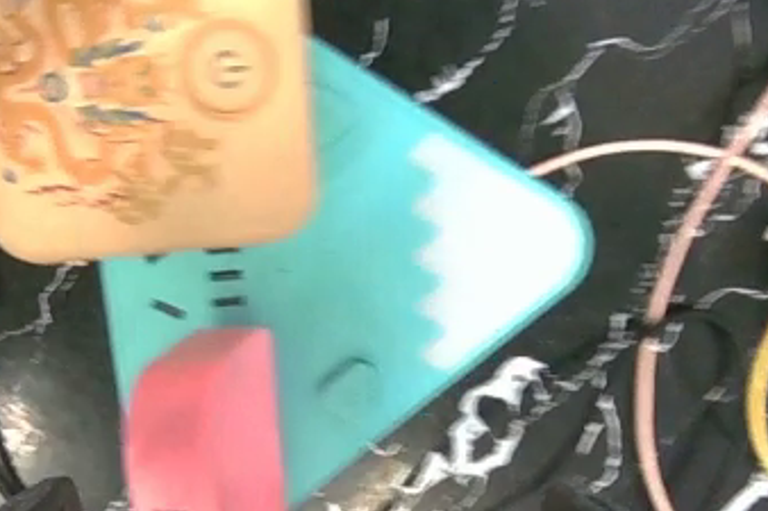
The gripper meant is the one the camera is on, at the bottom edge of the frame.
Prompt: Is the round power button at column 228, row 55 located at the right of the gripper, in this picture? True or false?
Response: False

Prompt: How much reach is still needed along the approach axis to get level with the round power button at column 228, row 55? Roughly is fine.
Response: 0.05 m

